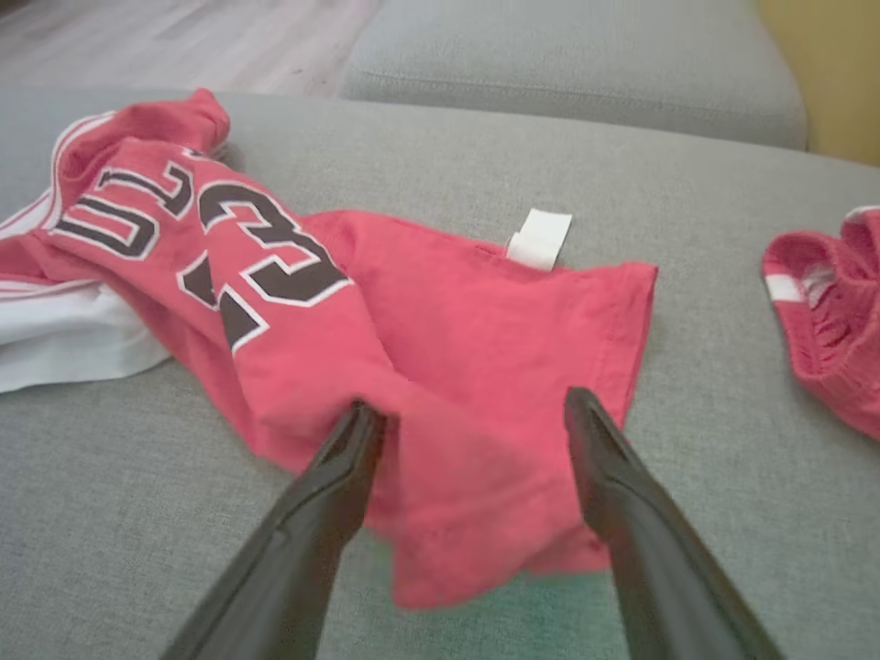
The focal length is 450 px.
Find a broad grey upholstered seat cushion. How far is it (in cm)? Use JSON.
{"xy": [668, 65], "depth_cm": 48.1}
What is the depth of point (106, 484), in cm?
18.2
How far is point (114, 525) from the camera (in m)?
0.174
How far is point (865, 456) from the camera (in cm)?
19.2
